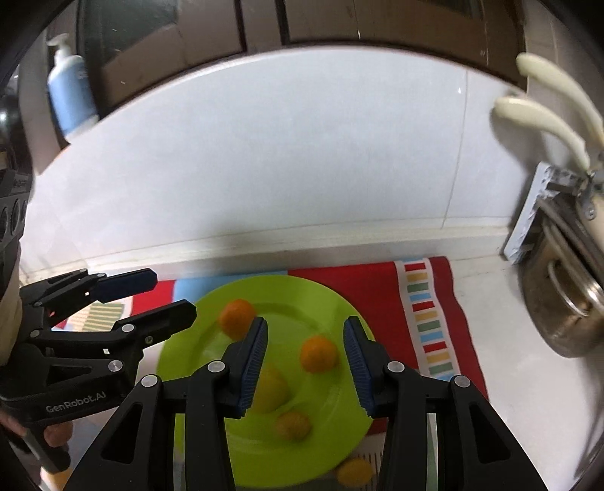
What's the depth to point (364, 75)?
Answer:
Around 14.7 centimeters.
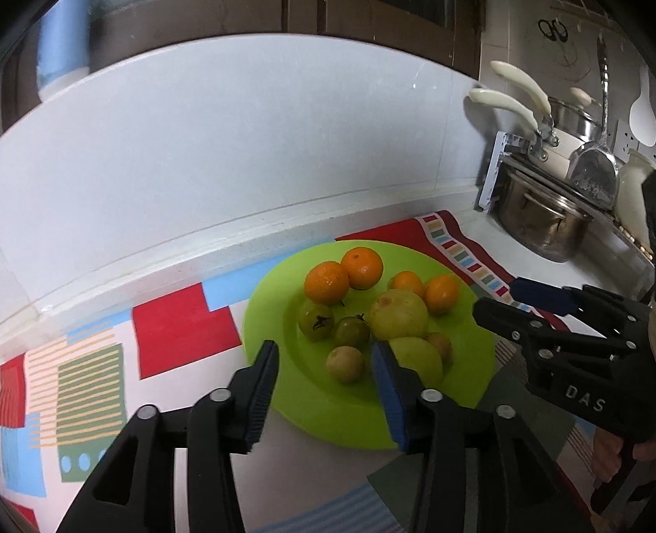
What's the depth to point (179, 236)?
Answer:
Around 22.8 centimeters.
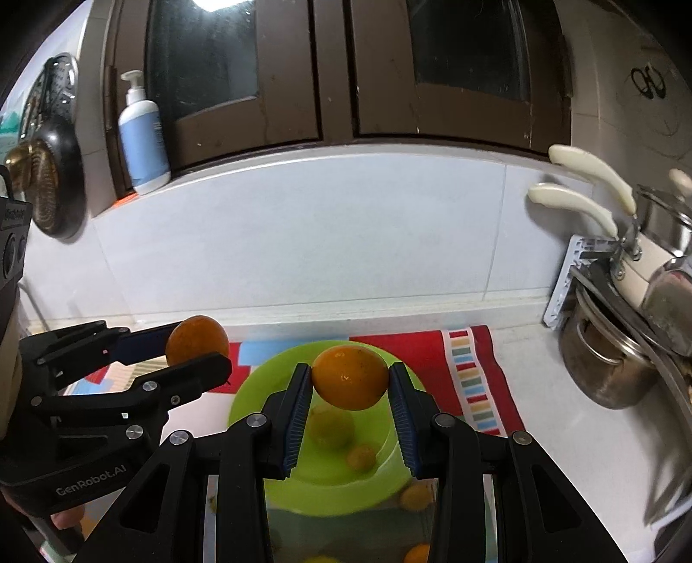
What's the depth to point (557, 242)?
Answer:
Around 30.3 centimeters.
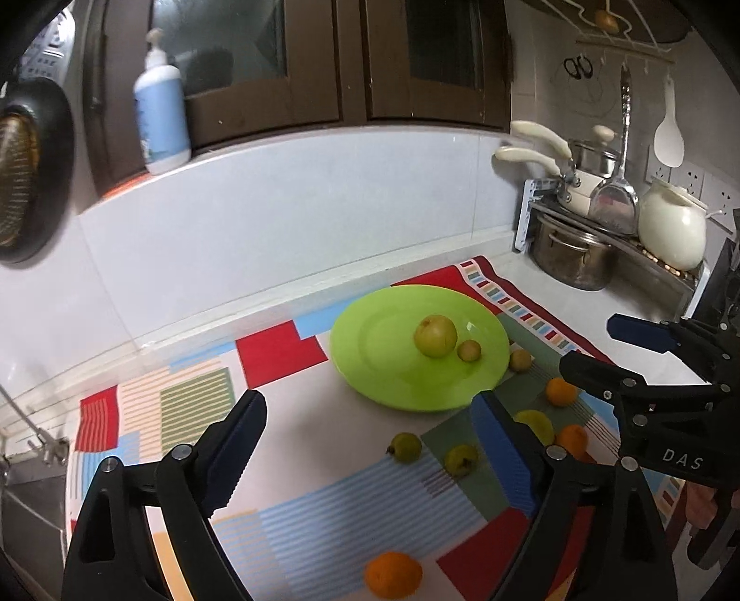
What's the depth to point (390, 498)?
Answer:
Around 20.3 centimeters.
